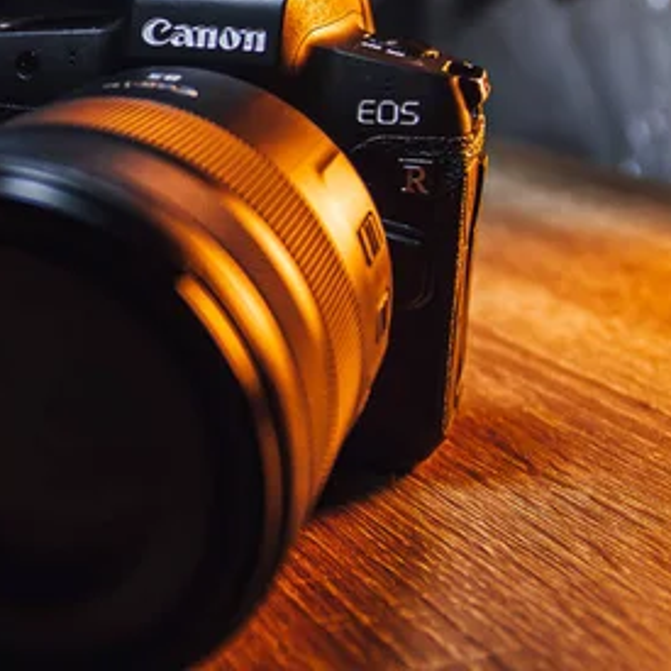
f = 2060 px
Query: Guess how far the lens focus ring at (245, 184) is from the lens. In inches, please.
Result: The depth of the lens focus ring at (245, 184) is 13.2 inches.
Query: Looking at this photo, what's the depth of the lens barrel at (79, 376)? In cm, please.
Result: The lens barrel at (79, 376) has a depth from the camera of 31.7 centimeters.
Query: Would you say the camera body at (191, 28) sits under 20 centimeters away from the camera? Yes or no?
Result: no
